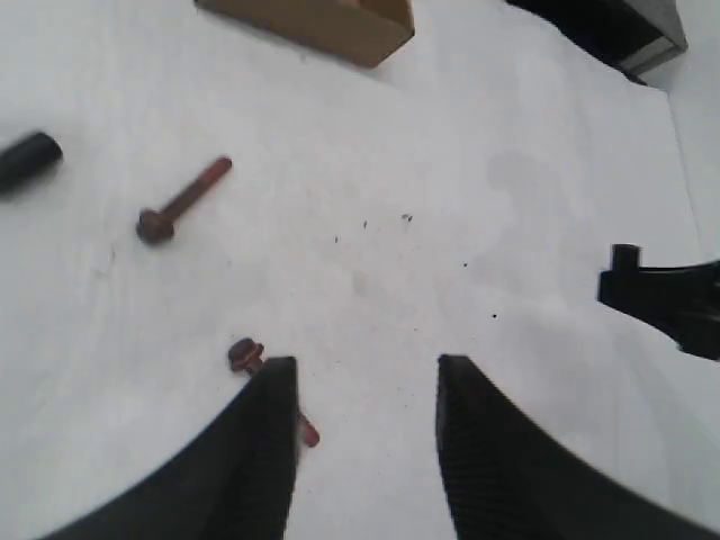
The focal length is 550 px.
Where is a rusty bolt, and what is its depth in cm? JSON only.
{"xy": [244, 356], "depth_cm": 29.3}
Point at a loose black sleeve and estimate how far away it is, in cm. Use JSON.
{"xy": [25, 161], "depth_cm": 25.0}
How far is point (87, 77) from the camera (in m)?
0.289
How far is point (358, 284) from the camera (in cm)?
36.7
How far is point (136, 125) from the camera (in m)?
0.298
